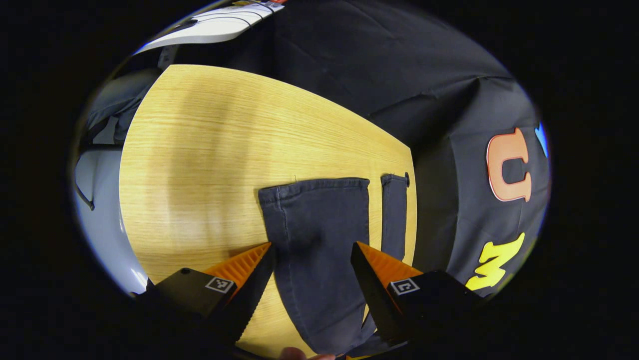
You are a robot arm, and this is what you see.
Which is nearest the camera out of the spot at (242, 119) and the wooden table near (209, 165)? It's the wooden table near (209, 165).
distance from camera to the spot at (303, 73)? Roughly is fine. Estimated at 0.52 m.
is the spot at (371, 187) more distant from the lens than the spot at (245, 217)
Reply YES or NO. YES
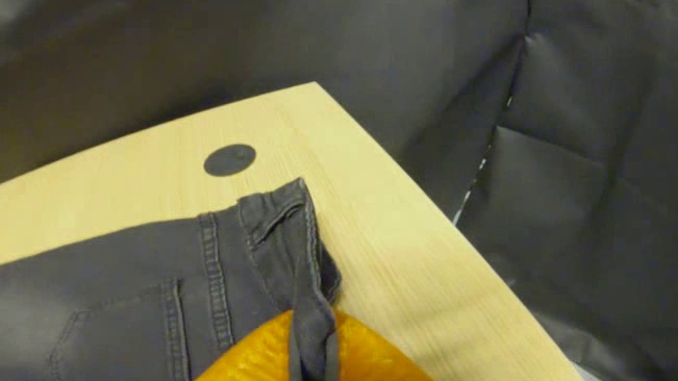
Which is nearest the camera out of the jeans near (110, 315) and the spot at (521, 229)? It's the jeans near (110, 315).
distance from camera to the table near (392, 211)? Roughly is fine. Estimated at 0.24 m.
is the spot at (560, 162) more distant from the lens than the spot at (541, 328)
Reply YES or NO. YES
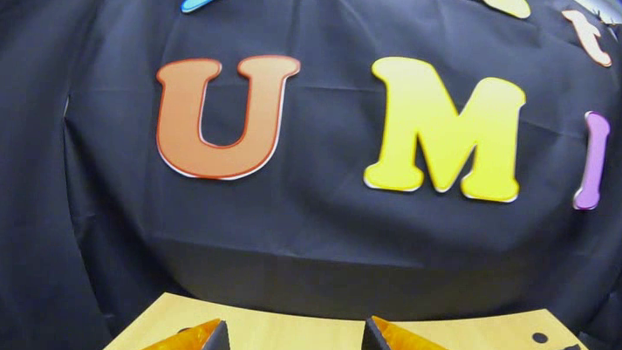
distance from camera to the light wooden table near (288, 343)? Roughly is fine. Estimated at 0.47 m.
